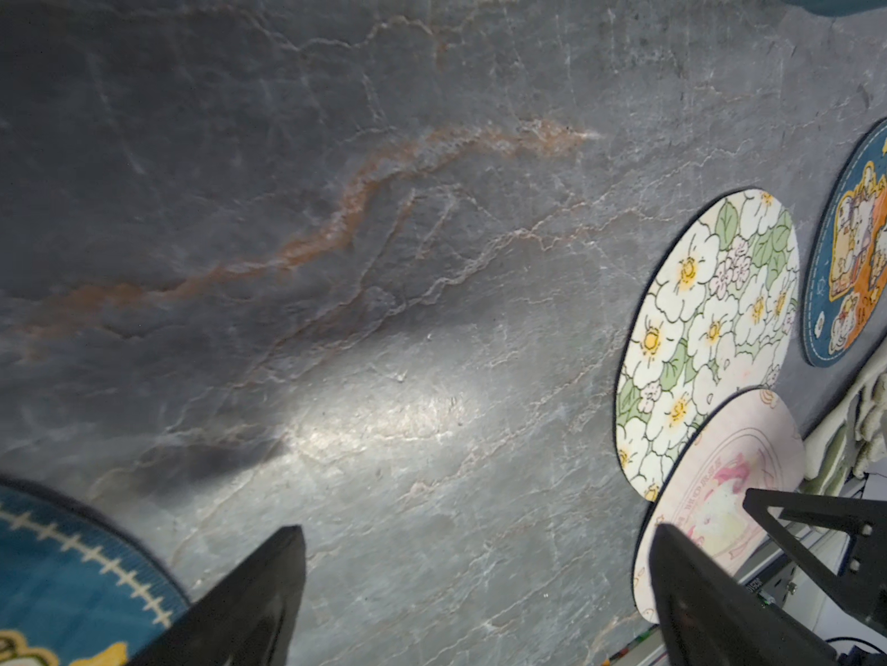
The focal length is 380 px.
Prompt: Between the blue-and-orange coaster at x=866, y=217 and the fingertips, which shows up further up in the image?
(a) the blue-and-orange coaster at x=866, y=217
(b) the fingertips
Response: a

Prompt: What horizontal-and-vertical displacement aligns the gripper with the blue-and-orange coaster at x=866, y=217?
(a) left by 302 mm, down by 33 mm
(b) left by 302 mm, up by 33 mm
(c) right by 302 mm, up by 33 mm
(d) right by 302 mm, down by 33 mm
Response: c

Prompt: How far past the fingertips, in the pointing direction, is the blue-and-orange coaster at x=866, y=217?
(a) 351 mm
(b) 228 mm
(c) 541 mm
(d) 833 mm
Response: b

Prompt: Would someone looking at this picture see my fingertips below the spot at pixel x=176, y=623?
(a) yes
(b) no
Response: b

